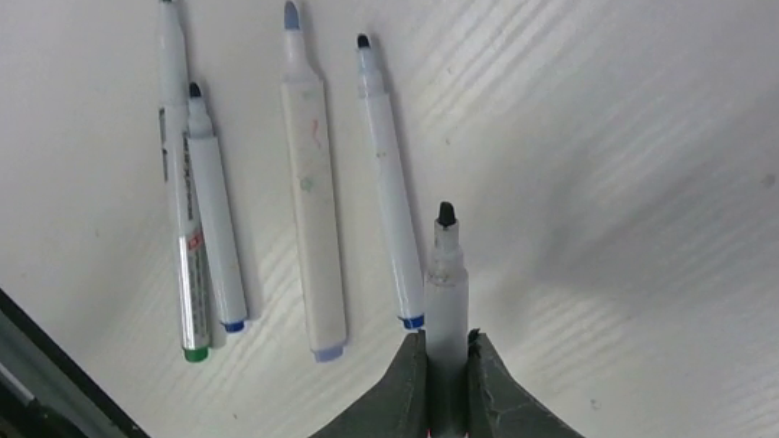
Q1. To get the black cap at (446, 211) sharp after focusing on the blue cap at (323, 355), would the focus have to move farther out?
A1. No.

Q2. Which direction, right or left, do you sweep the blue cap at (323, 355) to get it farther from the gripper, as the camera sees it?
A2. Left.

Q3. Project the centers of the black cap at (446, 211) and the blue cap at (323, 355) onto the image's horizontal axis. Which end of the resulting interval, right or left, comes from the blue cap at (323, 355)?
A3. Left.

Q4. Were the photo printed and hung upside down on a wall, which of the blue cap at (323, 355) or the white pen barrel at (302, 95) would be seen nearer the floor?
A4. The white pen barrel.

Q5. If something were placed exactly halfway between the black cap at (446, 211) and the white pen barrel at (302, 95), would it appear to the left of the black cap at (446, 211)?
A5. Yes.

